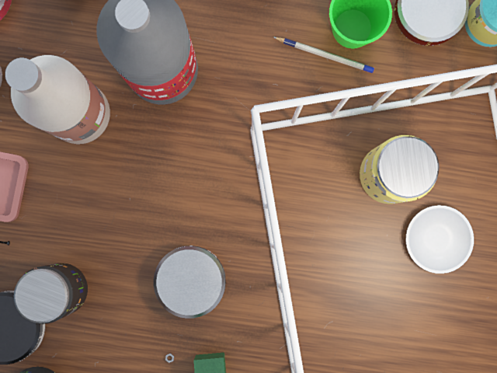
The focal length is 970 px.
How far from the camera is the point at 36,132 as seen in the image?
1.187m

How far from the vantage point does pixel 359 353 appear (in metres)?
1.176

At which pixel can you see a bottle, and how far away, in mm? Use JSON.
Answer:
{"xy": [149, 47], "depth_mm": 924}

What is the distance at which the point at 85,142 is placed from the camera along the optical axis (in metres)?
1.179

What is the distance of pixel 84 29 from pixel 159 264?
0.303m

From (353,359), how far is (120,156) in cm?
37.4

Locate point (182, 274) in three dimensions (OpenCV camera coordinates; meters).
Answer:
(-0.078, 0.104, 1.145)

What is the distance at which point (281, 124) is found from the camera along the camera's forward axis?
1.179 m

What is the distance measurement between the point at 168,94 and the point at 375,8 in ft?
0.874

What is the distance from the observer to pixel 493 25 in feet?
3.611

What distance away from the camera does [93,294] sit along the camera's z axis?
117.9 centimetres

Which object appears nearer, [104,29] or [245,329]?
[104,29]

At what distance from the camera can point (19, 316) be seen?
1.143 metres

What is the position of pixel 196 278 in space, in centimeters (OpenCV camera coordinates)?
(-6.1, 10.8, 114.5)

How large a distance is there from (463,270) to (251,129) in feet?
1.012

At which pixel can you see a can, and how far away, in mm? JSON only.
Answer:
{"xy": [189, 281], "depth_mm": 1145}

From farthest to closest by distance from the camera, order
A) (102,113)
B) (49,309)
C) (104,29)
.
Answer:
(102,113) > (49,309) > (104,29)

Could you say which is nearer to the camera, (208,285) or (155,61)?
(155,61)

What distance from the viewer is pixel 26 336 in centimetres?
114.2
